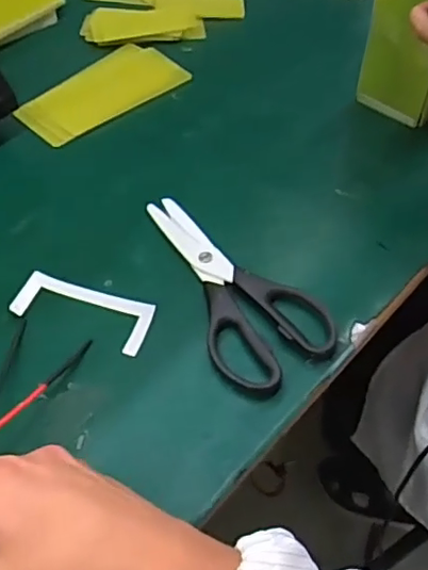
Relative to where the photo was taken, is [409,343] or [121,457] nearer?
[121,457]

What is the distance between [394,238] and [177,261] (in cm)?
17.0

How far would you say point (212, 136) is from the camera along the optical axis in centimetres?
54.9

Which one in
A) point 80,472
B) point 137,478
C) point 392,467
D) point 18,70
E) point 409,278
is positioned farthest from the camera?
point 392,467

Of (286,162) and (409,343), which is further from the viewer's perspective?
(409,343)

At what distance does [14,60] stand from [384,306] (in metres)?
0.434

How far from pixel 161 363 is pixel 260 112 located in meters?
0.269

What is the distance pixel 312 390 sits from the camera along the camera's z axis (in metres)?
0.405

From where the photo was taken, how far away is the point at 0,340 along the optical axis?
1.402ft

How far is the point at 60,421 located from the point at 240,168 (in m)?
0.255

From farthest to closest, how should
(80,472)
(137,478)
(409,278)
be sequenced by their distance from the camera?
(409,278) > (137,478) > (80,472)

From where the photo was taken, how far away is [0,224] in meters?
0.492

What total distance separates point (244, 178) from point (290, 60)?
0.177 meters

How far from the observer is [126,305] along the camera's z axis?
17.47 inches

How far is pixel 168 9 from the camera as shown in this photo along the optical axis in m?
0.665

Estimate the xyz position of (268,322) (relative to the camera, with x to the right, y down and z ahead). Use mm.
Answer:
(38, 26, 424)

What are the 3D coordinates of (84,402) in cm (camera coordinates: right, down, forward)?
(-8.4, 7.7, 40.4)

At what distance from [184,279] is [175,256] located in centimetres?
2.4

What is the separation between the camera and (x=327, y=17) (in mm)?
662

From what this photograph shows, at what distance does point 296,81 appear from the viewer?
59.1 cm

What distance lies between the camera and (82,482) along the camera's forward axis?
0.295m

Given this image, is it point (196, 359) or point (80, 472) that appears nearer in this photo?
point (80, 472)

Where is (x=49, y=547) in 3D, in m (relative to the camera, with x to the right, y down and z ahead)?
(-0.072, 0.115, 0.270)
